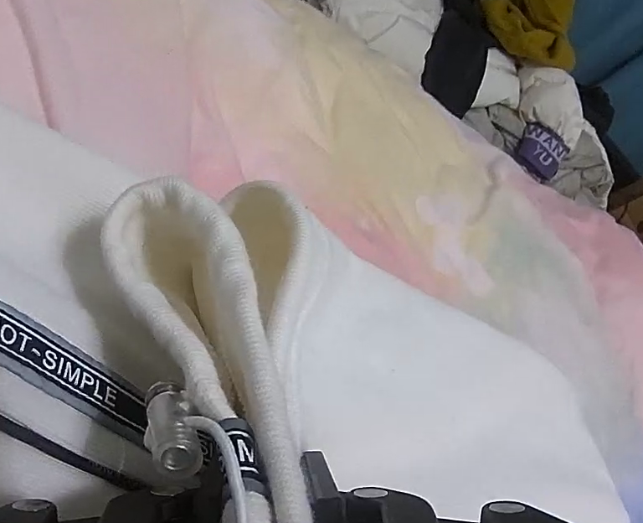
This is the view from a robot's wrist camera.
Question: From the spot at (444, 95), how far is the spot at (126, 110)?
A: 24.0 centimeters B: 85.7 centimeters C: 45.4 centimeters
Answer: B

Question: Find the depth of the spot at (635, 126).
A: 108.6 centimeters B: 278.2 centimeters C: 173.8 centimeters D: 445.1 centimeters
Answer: C

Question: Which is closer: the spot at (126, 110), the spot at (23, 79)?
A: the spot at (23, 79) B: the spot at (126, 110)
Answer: A

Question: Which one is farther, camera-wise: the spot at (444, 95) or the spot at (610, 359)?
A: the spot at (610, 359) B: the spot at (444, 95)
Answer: B

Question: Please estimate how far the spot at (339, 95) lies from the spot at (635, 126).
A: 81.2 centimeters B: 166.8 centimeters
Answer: B

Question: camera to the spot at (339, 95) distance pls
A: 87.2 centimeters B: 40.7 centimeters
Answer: B

